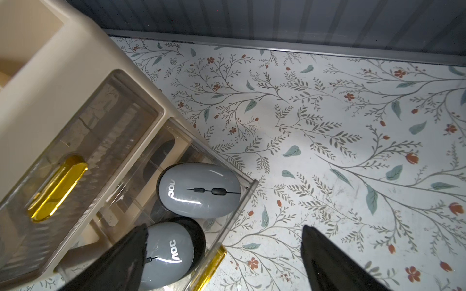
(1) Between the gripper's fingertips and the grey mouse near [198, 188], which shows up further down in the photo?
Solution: the gripper's fingertips
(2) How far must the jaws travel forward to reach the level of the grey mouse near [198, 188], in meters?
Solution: 0.079 m
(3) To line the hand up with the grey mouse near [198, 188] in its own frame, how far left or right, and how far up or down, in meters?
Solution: 0.032 m left, 0.036 m down
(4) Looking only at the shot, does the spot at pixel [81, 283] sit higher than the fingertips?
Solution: no
